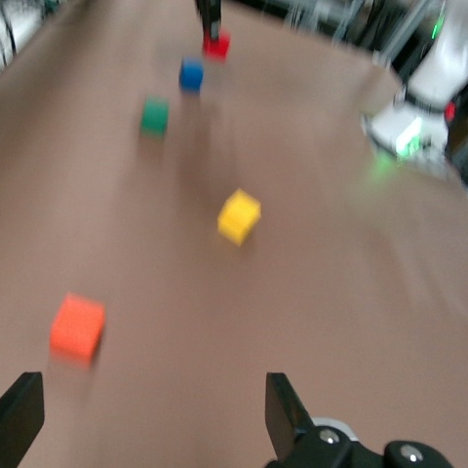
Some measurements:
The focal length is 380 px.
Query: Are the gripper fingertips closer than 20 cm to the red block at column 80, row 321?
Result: No.
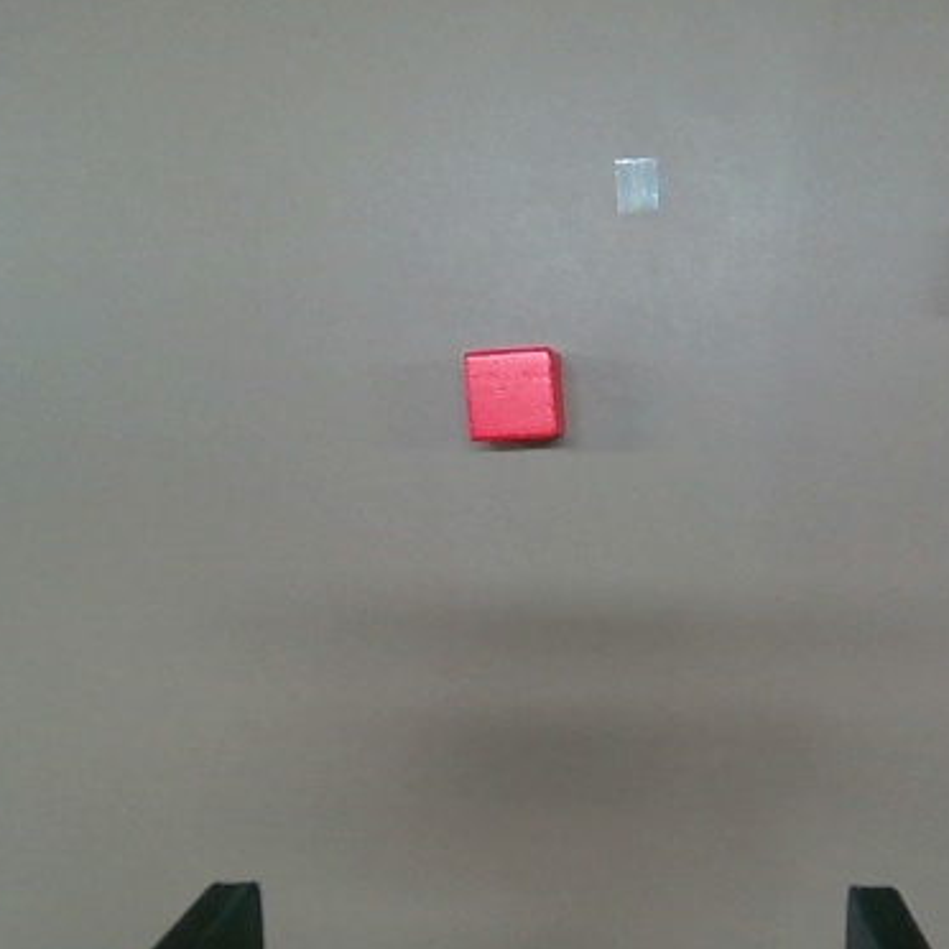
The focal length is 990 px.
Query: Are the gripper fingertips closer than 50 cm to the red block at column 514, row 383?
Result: Yes.
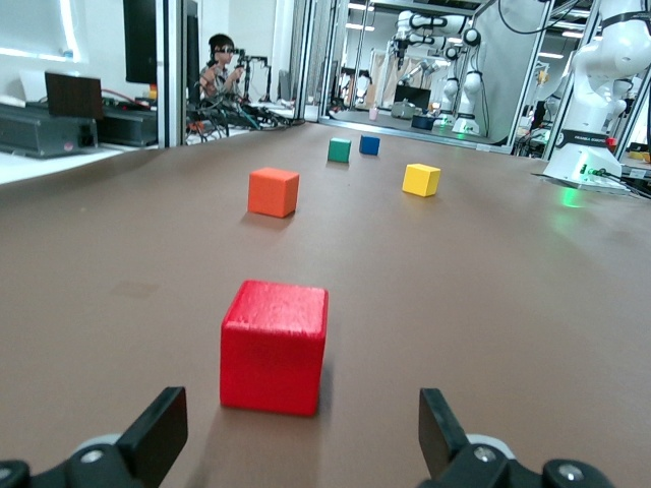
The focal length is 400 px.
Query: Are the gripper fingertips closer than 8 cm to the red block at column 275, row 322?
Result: Yes.
